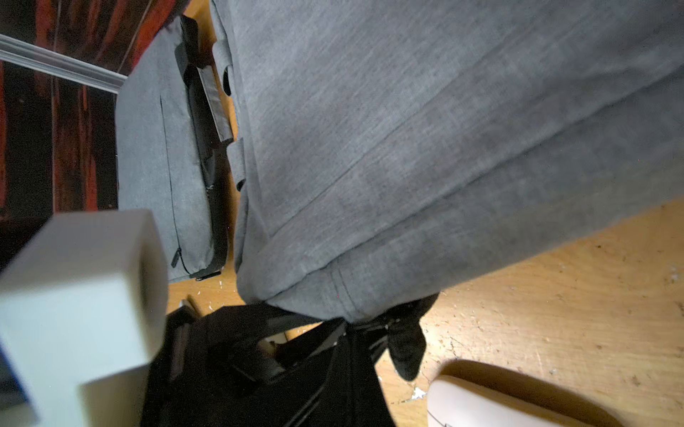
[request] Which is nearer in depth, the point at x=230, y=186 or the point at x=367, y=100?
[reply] point at x=367, y=100
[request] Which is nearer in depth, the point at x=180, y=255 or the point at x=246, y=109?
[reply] point at x=246, y=109
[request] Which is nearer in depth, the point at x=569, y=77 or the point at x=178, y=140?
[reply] point at x=569, y=77
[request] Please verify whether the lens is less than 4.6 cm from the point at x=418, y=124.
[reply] No.
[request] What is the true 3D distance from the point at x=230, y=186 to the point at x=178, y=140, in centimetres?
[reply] 10
